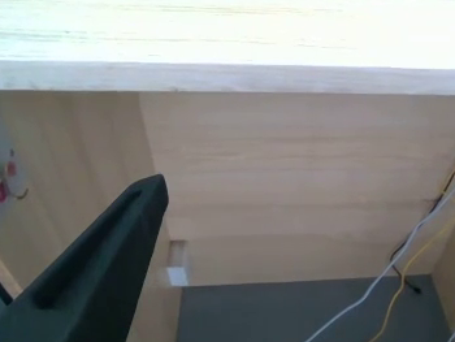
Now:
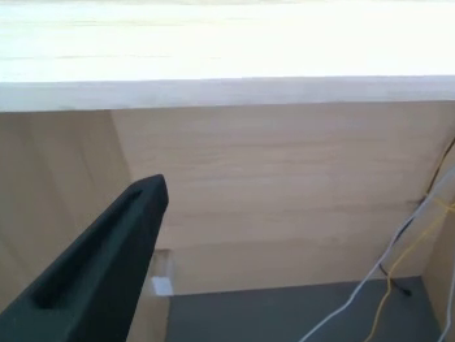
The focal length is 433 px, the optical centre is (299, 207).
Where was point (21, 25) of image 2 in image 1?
[111, 7]
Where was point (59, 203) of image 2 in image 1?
[98, 188]
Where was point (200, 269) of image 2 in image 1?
[214, 261]
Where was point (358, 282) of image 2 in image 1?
[373, 279]
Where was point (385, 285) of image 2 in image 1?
[398, 282]
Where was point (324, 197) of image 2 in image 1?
[343, 192]
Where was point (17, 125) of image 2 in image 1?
[67, 108]
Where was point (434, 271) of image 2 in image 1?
[445, 269]
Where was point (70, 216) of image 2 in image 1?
[107, 201]
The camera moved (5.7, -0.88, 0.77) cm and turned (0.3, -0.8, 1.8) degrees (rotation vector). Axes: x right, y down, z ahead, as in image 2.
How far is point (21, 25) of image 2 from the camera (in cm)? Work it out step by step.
Same point in image 1: (111, 7)
Lens distortion: small
With the camera's turn undone = (111, 7) rotated by (-0.3, 0.8, -1.8) degrees = (112, 17)
Parallax in x = 112 - 21 = 91 px
Pixels from centre = 112 - 299 = -187 px
Depth = (focal length · move right - pixels from centre · move ahead) / parallax = (433 · 5.7 - (-187) · 0.77) / 91 = (2468.1 - (-143.99)) / 91 = 2612.09 / 91 = 28.7 cm
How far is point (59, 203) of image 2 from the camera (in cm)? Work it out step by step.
Same point in image 1: (98, 188)
Lens distortion: small
With the camera's turn undone = (98, 188) rotated by (-0.3, 0.8, -1.8) degrees = (105, 197)
Parallax in x = 105 - 59 = 46 px
Pixels from centre = 105 - 299 = -194 px
Depth = (focal length · move right - pixels from centre · move ahead) / parallax = (433 · 5.7 - (-194) · 0.77) / 46 = (2468.1 - (-149.38)) / 46 = 2617.48 / 46 = 56.9 cm
